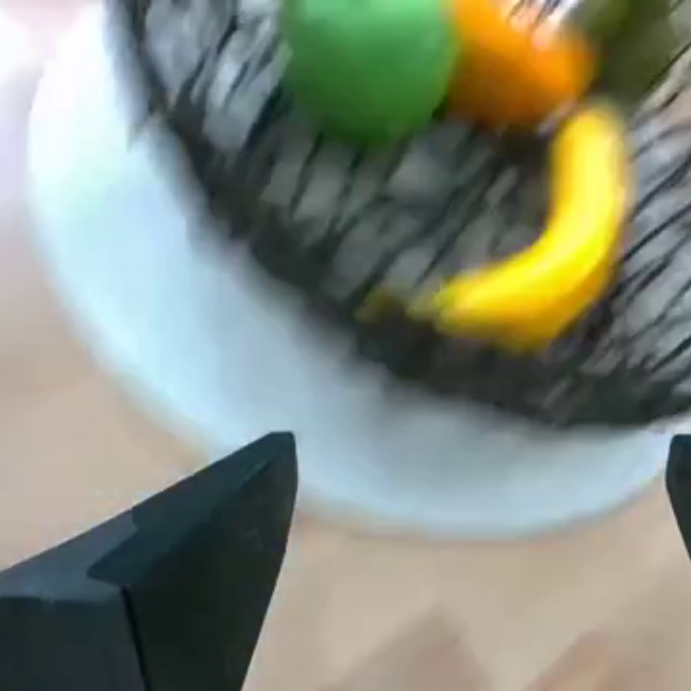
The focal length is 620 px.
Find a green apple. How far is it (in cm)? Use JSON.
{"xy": [371, 47], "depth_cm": 24.7}
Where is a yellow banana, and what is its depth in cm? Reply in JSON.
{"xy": [521, 298], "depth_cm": 24.6}
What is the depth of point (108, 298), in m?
0.233
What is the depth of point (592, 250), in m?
0.265
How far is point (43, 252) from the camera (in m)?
0.233
